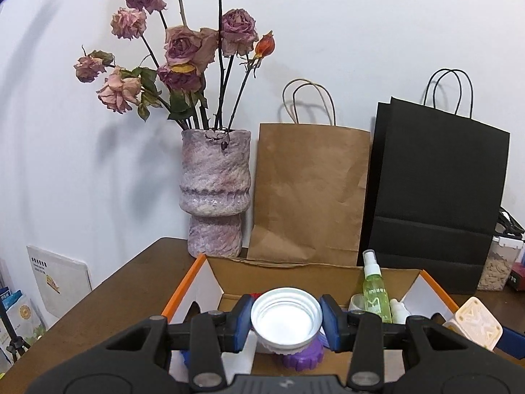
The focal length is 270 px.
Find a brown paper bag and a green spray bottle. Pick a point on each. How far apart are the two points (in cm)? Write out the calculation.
Brown paper bag: pixel (312, 170), depth ≈ 46.4 cm
Green spray bottle: pixel (376, 300), depth ≈ 32.2 cm
Difference in the image plane ≈ 20.9 cm
Depth difference = 46.4 − 32.2 = 14.2 cm
Straight-line distance = √(difference in the image plane² + depth difference²) = √(20.9² + 14.2²) = 25.3 cm
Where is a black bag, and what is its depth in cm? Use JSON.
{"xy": [436, 173], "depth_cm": 39.5}
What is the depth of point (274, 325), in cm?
13.6
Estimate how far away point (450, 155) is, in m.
0.38
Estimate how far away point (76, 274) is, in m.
0.70
